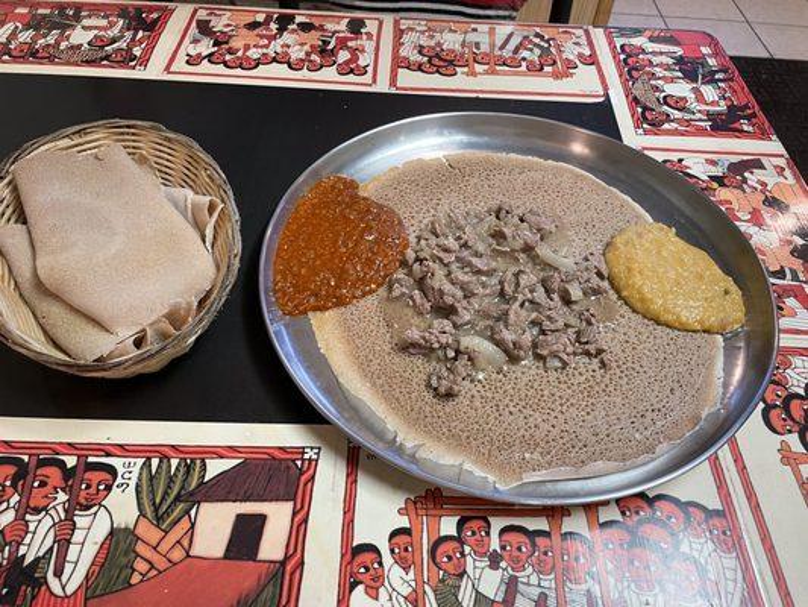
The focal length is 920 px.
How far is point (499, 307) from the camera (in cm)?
67.3
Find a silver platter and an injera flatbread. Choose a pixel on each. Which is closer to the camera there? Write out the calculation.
Silver platter: pixel (619, 176), depth ≈ 77.3 cm
Injera flatbread: pixel (523, 393), depth ≈ 63.3 cm
Compare the depths: 63.3 < 77.3
Closer: injera flatbread
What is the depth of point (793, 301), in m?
0.71
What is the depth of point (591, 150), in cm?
78.3
